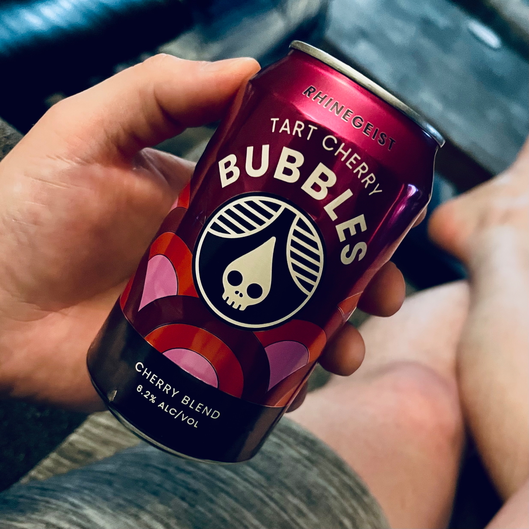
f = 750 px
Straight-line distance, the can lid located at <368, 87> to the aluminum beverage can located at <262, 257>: 5.8 cm.
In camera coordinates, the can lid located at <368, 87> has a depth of 21.6 cm.
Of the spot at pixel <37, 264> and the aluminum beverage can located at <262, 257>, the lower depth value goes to the aluminum beverage can located at <262, 257>.
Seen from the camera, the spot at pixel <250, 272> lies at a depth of 21.4 cm.
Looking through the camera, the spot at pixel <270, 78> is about 22.3 cm away.
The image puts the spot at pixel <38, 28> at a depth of 27.0 cm.
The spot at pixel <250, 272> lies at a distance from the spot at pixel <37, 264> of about 8.8 cm.
